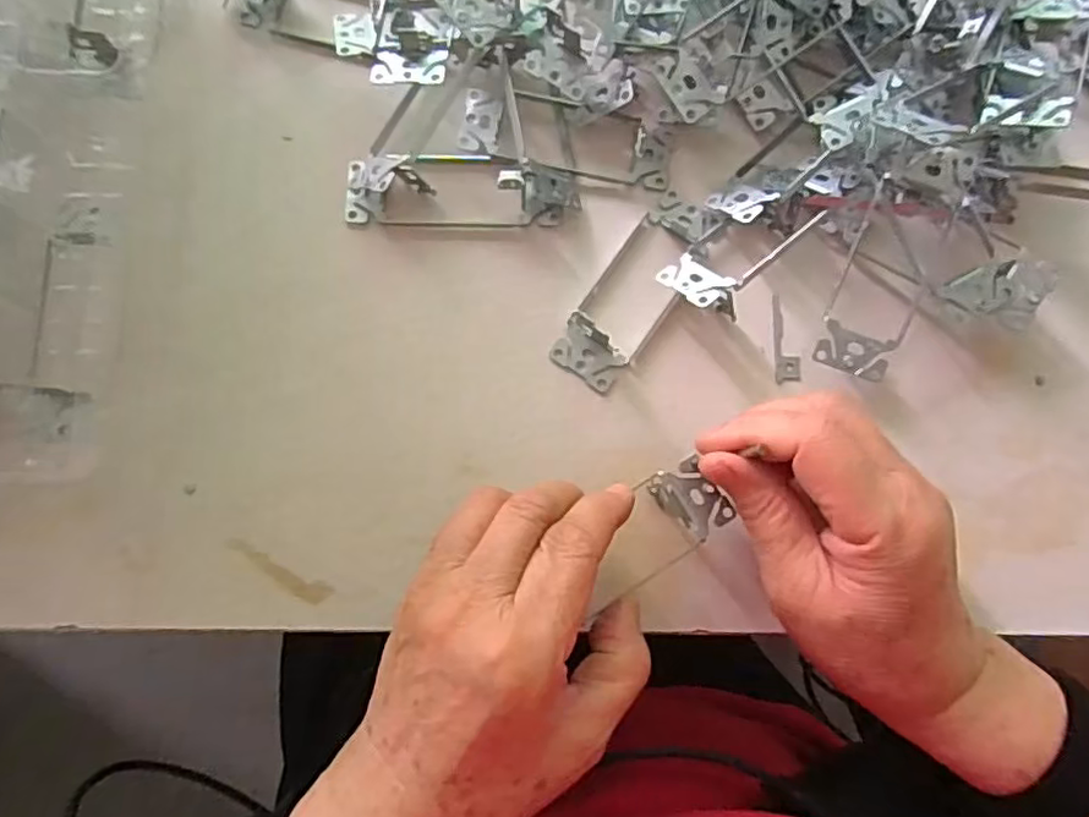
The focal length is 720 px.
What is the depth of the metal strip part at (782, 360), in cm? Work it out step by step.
Edges: (775, 293), (781, 385)
Actual size ≈ 4.5 cm
Size in the image = sqrt((781 - 775)^2 + (385 - 293)^2) = 92 px
Depth = focal length * actual size / size in the image = 720 * 4.5 / 92 = 35.2 cm
